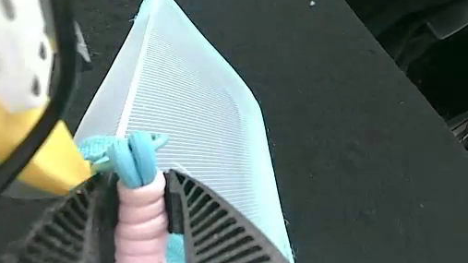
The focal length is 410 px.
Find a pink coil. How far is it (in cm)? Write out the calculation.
Position in the image: (140, 231)
Endpoints: (115, 231), (166, 232)
Size in pixels = sqrt((166 - 115)**2 + (232 - 231)**2) = 51 px
True size ~ 1.4 cm
Depth = focal length * true size / size in pixels = 410 * 1.4 / 51 = 11.3 cm
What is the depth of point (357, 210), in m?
0.326
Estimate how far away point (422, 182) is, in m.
0.365
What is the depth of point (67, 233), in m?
0.099
